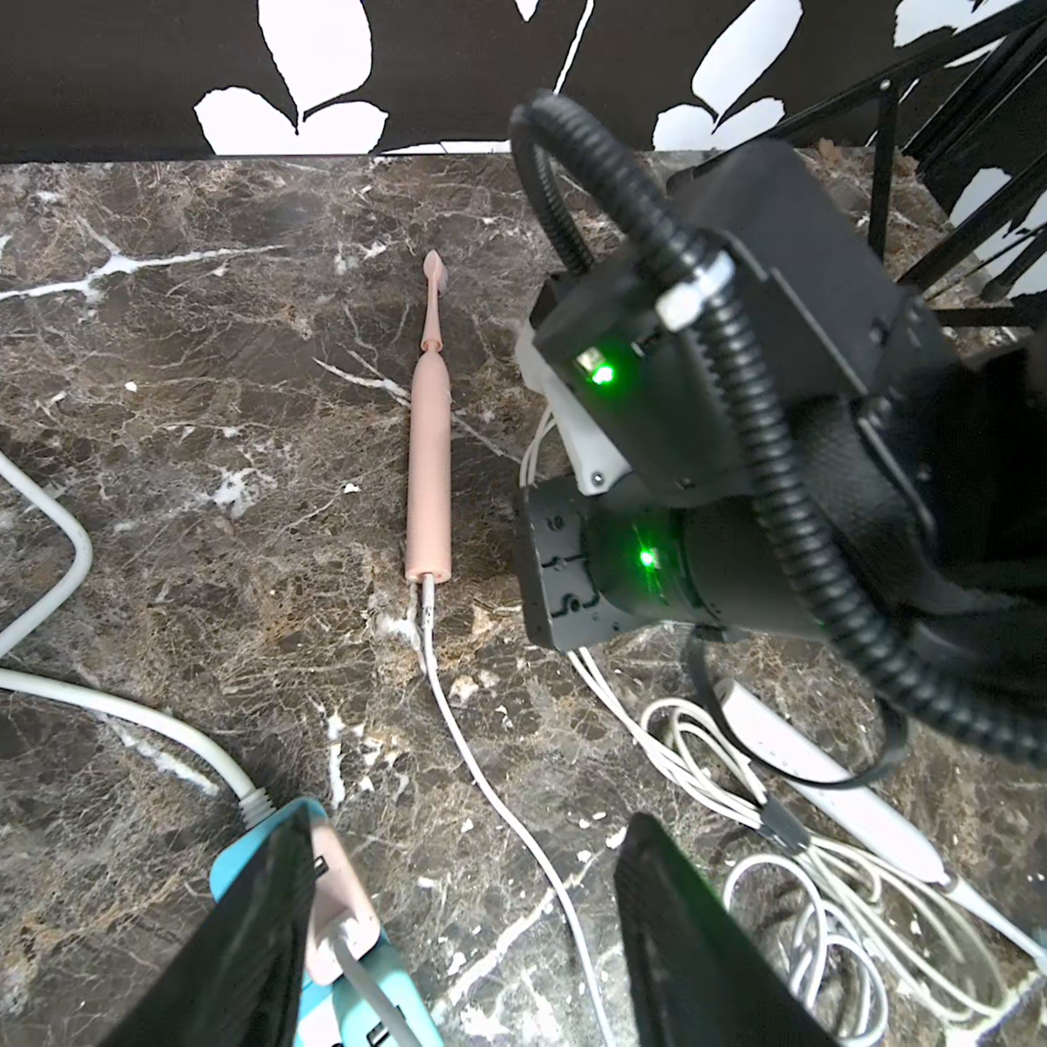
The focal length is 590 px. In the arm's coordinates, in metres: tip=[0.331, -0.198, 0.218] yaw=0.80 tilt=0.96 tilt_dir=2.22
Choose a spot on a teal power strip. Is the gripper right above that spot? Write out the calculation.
Teal power strip: pixel (322, 1016)
Where the gripper would land: (364, 833)
Gap right in the picture ≈ -0.014 m
Gap up in the picture ≈ -0.055 m
Picture right, in the arm's axes = (cos(yaw), sin(yaw)) = (cos(0.80), sin(0.80)) = (0.697, 0.717)
Picture up, in the arm's axes = (-sin(yaw), cos(yaw)) = (-0.717, 0.697)
Move = gap right × picture right + gap up × picture up = -0.014 × (0.697, 0.717) + (-0.055) × (-0.717, 0.697) = (0.030, -0.048) m
Goal = tip + move = (0.331, -0.198) + (0.030, -0.048) = (0.361, -0.246) m
Length of the move = √(0.030² + (-0.048)²) = 0.057 m
Lined up (within 0.02 m)? 0.057 ≥ 0.02, so no
